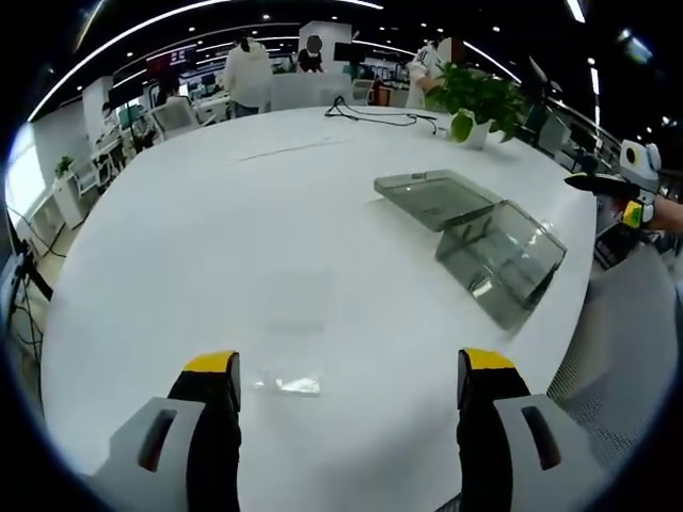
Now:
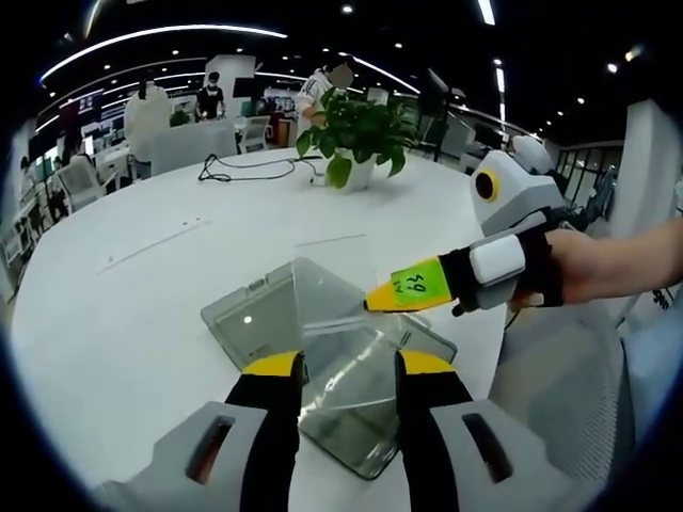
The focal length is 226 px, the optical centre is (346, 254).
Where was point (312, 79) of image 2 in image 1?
[424, 50]
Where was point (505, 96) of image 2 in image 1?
[599, 99]
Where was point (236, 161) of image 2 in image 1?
[357, 109]
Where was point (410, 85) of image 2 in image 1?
[509, 71]
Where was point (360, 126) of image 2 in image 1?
[480, 93]
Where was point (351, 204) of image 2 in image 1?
[471, 156]
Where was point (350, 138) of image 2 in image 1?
[472, 101]
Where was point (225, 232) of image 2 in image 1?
[369, 149]
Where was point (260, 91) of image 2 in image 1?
[362, 56]
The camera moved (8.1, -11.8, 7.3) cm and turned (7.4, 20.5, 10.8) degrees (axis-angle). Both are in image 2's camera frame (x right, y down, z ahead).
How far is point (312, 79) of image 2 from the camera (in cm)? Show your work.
Same point in image 1: (424, 50)
Lens distortion: too large to triangulate
Estimated depth: about 114.6 cm
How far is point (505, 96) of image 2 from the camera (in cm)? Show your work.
Same point in image 1: (599, 99)
Lens distortion: too large to triangulate
Estimated depth: about 313.5 cm
